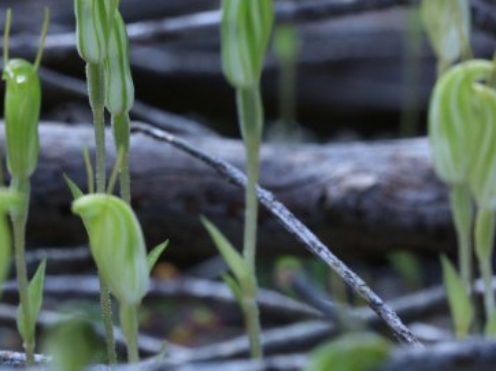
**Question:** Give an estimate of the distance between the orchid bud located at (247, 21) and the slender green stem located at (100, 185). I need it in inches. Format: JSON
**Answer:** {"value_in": 1.3}

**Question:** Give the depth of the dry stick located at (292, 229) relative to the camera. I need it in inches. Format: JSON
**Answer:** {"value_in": 8.0}

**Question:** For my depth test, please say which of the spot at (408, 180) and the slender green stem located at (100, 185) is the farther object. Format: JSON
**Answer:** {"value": "spot at (408, 180)"}

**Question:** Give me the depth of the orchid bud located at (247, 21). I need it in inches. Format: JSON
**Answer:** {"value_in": 6.9}

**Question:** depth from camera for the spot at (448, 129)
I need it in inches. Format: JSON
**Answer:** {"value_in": 7.1}

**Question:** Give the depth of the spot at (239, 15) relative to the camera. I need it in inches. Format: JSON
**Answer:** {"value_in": 6.9}

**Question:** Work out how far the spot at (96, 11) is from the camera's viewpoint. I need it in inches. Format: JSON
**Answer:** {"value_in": 7.6}

